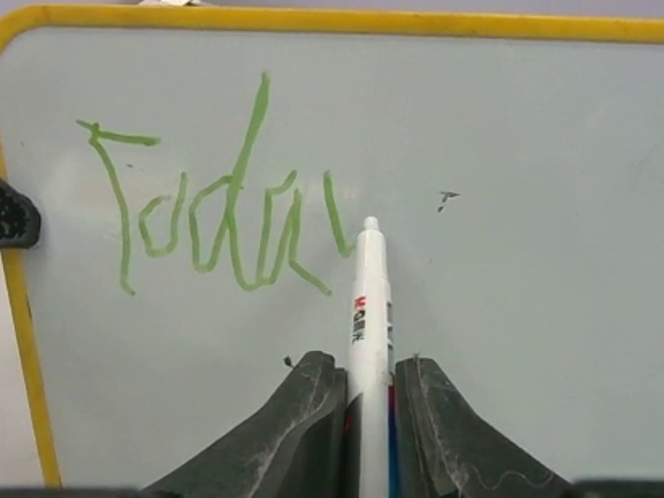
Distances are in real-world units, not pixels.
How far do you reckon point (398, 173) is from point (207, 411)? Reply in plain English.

Between point (398, 173) and point (207, 411), the distance is 0.102 m.

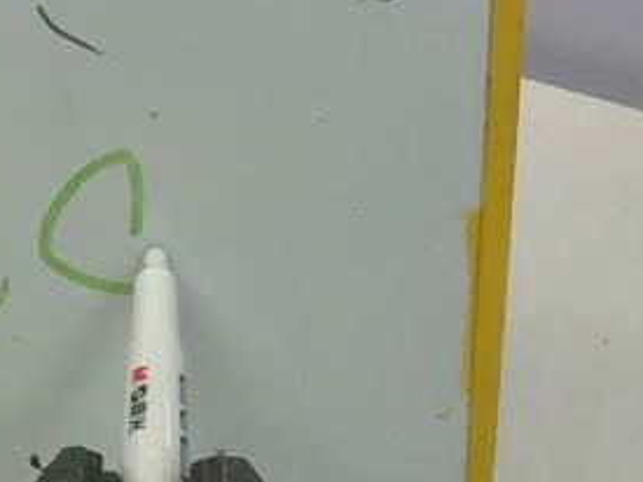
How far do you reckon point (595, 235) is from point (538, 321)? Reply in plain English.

Between point (595, 235) and point (538, 321), the distance is 0.057 m.

